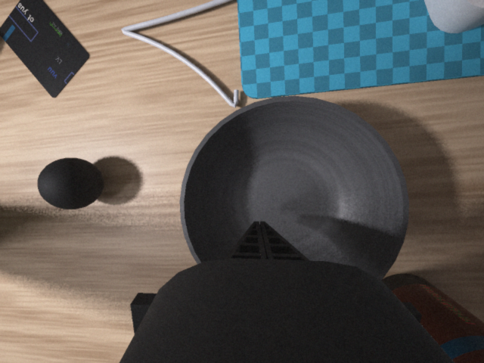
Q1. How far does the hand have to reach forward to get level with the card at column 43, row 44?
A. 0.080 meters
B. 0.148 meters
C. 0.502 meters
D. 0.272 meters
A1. A

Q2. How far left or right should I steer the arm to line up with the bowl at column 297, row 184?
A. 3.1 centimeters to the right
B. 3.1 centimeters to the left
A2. A

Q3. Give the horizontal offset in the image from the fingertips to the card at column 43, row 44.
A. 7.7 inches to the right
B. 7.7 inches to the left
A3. B

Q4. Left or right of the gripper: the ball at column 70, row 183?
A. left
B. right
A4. A

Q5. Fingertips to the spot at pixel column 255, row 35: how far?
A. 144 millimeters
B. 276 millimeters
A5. A

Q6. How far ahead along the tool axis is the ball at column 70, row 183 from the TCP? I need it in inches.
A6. 0.6 inches

